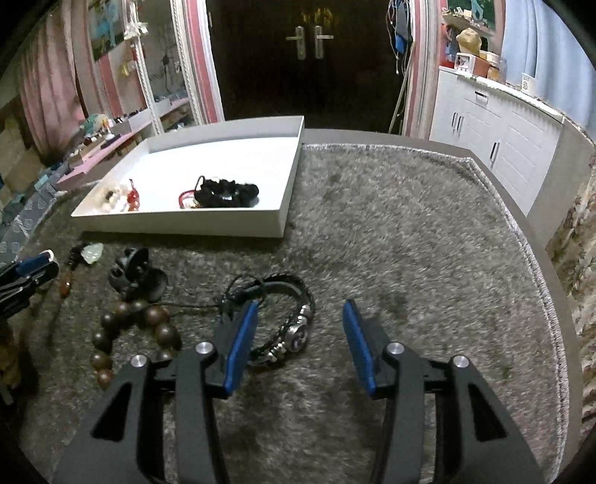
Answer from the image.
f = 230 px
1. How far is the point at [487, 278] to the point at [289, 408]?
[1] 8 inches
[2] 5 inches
1
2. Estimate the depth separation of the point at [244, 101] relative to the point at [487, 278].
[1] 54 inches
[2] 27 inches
1
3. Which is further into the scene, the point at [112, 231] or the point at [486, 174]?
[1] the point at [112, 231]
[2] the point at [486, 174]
2
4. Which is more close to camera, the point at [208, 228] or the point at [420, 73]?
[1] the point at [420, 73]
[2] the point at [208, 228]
2
